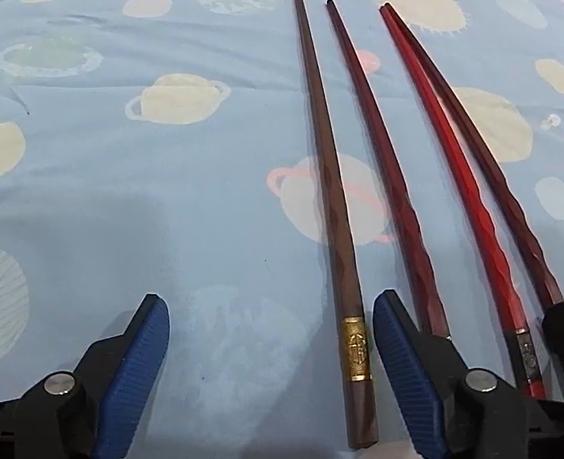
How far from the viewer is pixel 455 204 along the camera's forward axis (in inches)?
6.19

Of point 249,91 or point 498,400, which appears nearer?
point 498,400

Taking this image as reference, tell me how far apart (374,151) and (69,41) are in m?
0.168

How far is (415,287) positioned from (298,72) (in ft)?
0.369

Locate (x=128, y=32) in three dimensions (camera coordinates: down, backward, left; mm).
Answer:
(-103, -197, 82)

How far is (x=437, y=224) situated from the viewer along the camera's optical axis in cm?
15.1

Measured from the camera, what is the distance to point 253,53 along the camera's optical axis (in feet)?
0.635

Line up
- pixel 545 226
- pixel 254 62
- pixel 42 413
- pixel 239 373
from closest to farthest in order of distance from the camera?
pixel 42 413 < pixel 239 373 < pixel 545 226 < pixel 254 62

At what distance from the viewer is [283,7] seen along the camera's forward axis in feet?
0.717

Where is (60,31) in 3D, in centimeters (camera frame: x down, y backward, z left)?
(-10.9, -19.5, 12.5)

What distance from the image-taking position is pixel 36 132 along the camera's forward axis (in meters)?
0.157

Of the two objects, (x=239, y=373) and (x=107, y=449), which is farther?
(x=239, y=373)

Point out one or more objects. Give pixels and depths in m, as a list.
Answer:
- brown gold-banded chopstick (330, 182): 0.155 m
- blue planet-print tablecloth (103, 182): 0.148 m

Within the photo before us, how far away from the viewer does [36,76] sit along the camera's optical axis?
0.174 m

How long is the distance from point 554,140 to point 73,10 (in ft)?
0.926

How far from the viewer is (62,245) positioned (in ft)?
0.437

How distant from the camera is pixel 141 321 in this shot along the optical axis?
0.336 ft

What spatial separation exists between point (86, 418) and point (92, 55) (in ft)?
0.585
